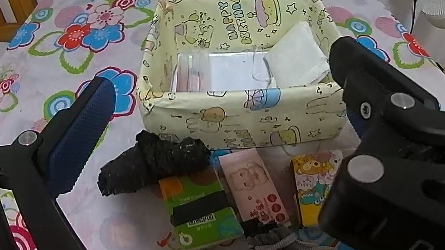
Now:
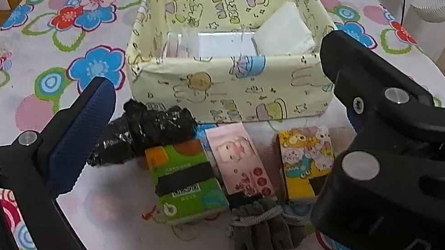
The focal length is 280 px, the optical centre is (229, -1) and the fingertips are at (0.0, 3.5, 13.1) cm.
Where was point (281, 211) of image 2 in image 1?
[295, 238]
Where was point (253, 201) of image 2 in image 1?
[268, 230]
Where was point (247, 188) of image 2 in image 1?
[262, 215]
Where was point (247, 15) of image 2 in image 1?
[258, 35]
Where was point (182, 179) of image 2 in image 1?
[197, 209]
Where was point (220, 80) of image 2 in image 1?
[235, 113]
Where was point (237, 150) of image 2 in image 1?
[251, 177]
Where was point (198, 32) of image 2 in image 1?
[209, 54]
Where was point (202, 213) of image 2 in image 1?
[217, 242]
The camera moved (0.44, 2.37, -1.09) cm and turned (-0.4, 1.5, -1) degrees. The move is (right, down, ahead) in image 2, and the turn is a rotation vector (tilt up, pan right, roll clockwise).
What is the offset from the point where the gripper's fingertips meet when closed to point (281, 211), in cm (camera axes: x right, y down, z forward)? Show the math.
Match in image 1: (295, 238)
Lens distortion: too large to triangulate
Estimated depth ≈ 16.8 cm
Right of the camera ≈ 4.0 cm
Down from the camera ≈ 16.4 cm
Offset = (right, down, depth) - fingertips = (4.0, 16.4, 16.8) - (0.0, 3.5, 13.1) = (4.0, 12.9, 3.7) cm
Between the fingers? no
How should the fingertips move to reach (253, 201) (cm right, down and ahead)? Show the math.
Match in image 1: (268, 230)
Lens distortion: too large to triangulate
Estimated depth ≈ 17.4 cm
Right of the camera ≈ 1.8 cm
Down from the camera ≈ 15.6 cm
Offset = (right, down, depth) - fingertips = (1.8, 15.6, 17.4) - (0.0, 3.5, 13.1) = (1.8, 12.1, 4.3) cm
Between the fingers? no
